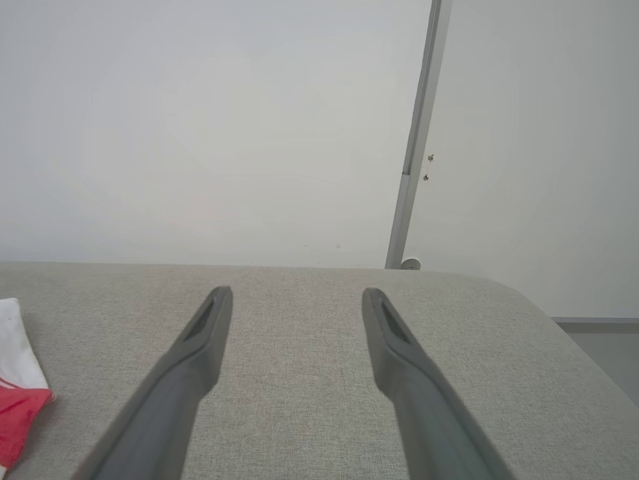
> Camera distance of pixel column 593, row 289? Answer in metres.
0.837 metres
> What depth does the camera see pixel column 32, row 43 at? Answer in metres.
0.446 metres
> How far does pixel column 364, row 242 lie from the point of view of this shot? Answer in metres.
0.647 metres
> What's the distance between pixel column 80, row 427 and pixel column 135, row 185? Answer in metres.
0.431 metres
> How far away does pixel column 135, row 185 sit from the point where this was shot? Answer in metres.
0.555 metres
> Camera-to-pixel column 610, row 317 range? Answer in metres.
0.886 metres
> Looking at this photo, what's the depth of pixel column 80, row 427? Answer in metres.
0.225 metres
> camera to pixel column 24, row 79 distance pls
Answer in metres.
0.465 metres
